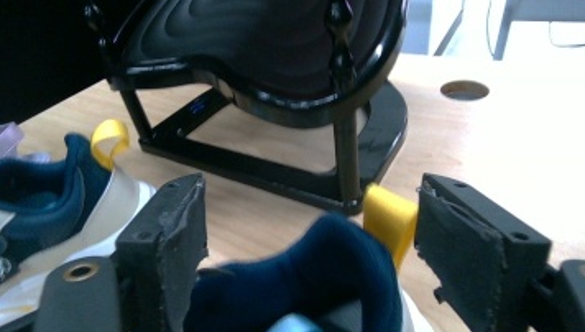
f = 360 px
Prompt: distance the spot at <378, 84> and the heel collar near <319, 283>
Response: Roughly 137 mm.

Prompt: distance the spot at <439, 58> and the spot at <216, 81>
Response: Roughly 334 mm.

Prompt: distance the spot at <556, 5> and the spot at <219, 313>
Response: Roughly 1772 mm.

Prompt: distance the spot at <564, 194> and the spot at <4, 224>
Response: Roughly 386 mm.

